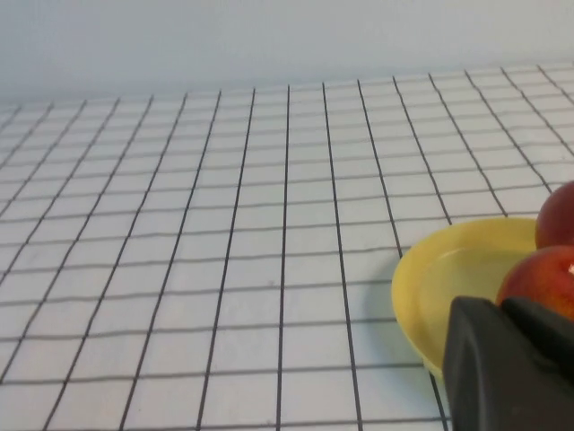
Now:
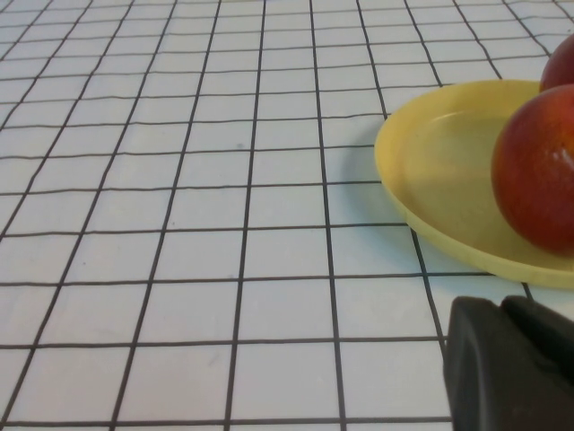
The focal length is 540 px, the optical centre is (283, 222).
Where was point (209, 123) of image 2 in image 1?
[243, 259]
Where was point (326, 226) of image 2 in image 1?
[351, 368]
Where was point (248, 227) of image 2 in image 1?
[282, 369]
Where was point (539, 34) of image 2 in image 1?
[536, 162]
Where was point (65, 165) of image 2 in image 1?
[118, 306]
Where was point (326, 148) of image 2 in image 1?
[347, 284]
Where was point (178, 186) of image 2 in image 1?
[219, 326]
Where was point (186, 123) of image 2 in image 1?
[223, 259]
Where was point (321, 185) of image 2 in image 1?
[345, 323]
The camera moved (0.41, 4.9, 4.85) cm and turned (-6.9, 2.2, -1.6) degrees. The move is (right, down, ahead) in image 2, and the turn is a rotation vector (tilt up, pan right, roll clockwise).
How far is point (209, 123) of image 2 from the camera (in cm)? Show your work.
Match in image 1: (243, 259)
Lens distortion: small
With the camera's turn undone = (243, 259) rotated by (6.9, -2.2, 1.6) degrees = (222, 192)
Disparity in y = 192 - 123 = 69 px
Pixels from centre = 192 - 222 = -30 px
Depth = (focal length * move down - pixels from centre * move ahead) / disparity = (540 * 4.9 - (-30) * 4.85) / 69 = (2646 - (-145.5)) / 69 = 2791.5 / 69 = 40.5 cm
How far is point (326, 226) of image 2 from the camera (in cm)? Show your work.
Match in image 1: (351, 368)
Lens distortion: small
With the camera's turn undone = (351, 368) rotated by (6.9, -2.2, 1.6) degrees = (326, 301)
Disparity in y = 301 - 226 = 75 px
Pixels from centre = 301 - 222 = 79 px
Depth = (focal length * move down - pixels from centre * move ahead) / disparity = (540 * 4.9 - 79 * 4.85) / 75 = (2646 - 383.15) / 75 = 2262.85 / 75 = 30.2 cm
